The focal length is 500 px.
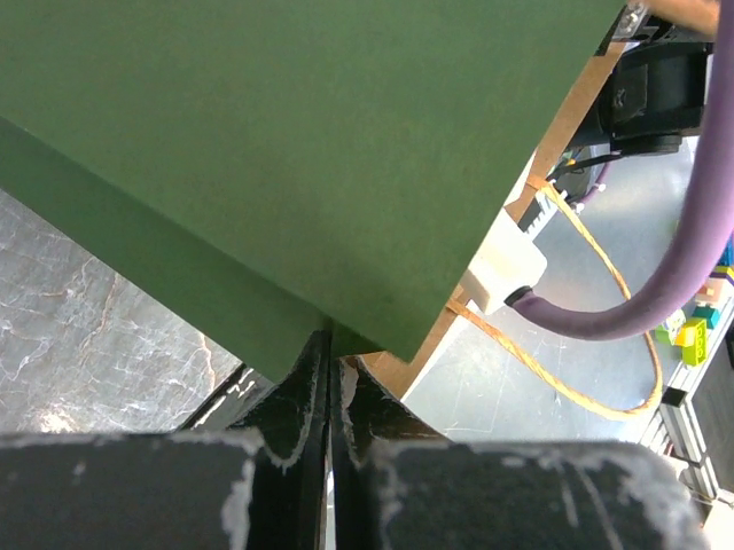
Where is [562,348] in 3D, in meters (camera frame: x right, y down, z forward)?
(0.220, 0.084, 0.574)

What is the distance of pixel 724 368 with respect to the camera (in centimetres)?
302.4

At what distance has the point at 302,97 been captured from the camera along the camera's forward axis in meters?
0.119

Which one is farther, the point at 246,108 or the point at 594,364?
the point at 594,364

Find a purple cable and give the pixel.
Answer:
[689, 229]

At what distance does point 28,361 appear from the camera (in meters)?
0.261

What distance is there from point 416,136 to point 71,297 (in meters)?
0.242

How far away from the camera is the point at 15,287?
254 mm

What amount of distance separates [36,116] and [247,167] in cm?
5.9

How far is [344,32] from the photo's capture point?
0.393ft

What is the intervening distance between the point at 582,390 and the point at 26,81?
0.626m

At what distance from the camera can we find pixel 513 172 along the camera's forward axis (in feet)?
0.368

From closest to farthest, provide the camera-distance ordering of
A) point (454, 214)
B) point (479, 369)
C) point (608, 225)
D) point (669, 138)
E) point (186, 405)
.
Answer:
point (454, 214)
point (186, 405)
point (669, 138)
point (479, 369)
point (608, 225)

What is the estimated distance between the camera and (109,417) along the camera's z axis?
0.289 metres

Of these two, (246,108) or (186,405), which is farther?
(186,405)

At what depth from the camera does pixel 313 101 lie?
4.67 inches

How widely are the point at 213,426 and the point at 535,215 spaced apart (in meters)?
0.373

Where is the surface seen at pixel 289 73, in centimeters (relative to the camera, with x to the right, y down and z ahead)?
(-1.9, -4.9, 12.0)
